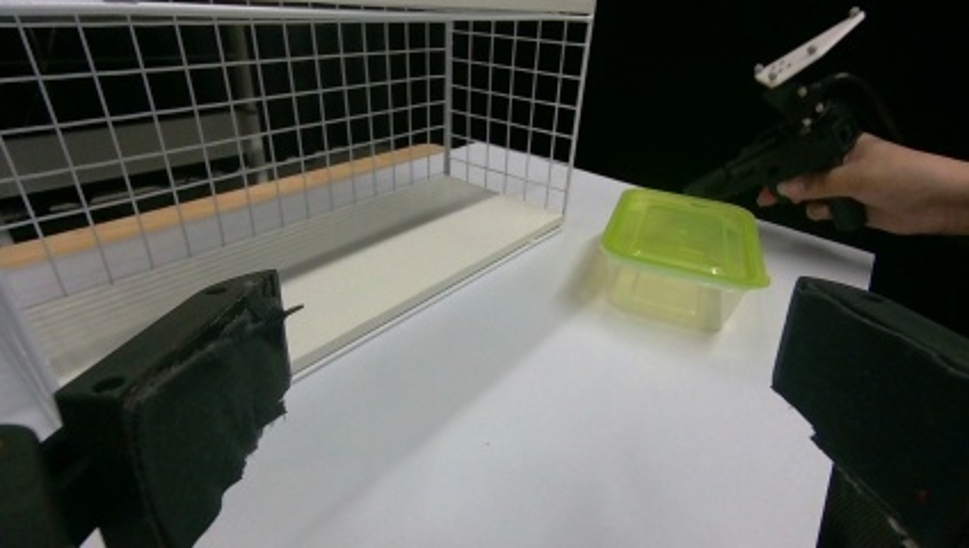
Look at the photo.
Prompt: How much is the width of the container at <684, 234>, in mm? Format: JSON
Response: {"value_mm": 110}

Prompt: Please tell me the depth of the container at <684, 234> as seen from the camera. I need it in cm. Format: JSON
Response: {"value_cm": 37.3}

